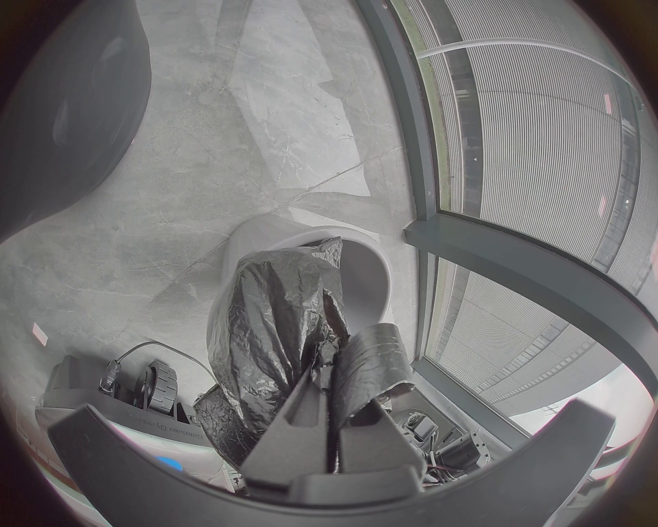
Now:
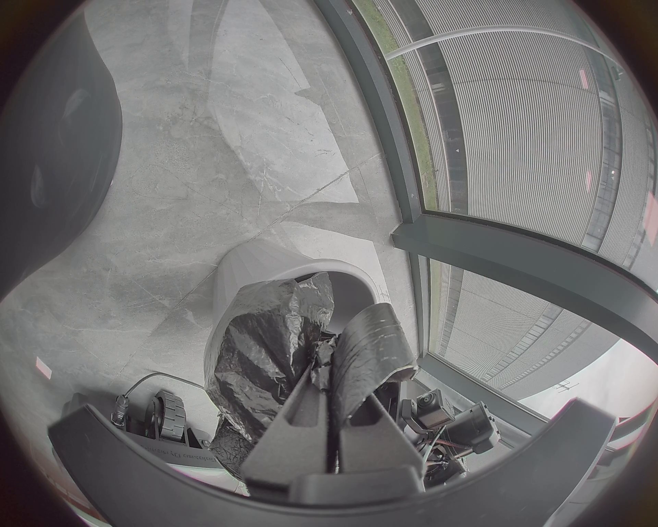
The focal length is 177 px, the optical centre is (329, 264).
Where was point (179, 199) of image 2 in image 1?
[199, 165]
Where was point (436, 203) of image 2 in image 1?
[449, 207]
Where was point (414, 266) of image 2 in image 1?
[422, 264]
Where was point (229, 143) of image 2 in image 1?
[255, 116]
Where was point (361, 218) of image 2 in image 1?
[376, 208]
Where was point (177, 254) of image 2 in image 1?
[189, 220]
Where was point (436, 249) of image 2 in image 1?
[449, 249]
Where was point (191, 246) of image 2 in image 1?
[205, 214]
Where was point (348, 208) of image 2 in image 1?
[363, 198]
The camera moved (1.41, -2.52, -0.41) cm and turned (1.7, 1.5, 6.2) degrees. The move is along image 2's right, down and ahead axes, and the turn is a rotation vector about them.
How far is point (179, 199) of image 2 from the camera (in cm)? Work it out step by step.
Match in image 1: (199, 165)
Lens distortion: too large to triangulate
Estimated depth ≈ 23.8 cm
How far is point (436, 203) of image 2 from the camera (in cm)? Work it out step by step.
Match in image 1: (449, 207)
Lens distortion: too large to triangulate
Estimated depth ≈ 54.8 cm
